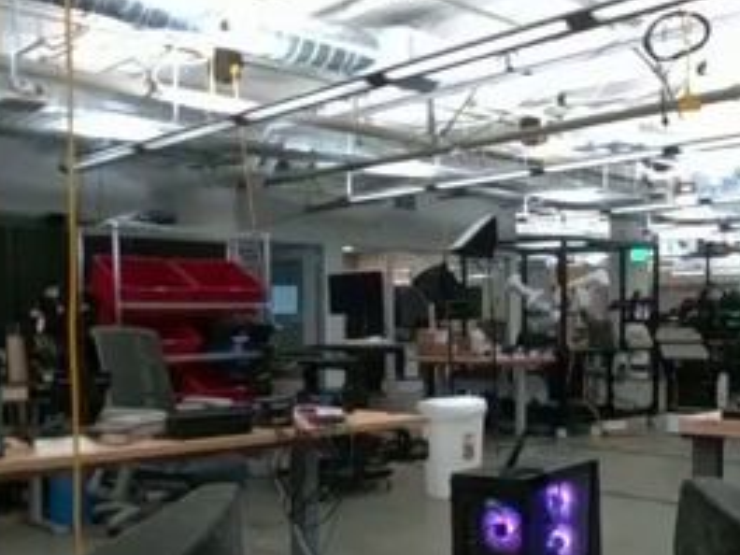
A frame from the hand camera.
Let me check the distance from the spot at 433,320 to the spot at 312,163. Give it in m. They're about 1.12 metres apart.
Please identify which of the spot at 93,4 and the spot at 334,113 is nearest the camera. The spot at 93,4, by the look of it.
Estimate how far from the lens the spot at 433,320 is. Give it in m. 4.69 metres from the camera.
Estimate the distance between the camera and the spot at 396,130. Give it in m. Around 5.05 metres.
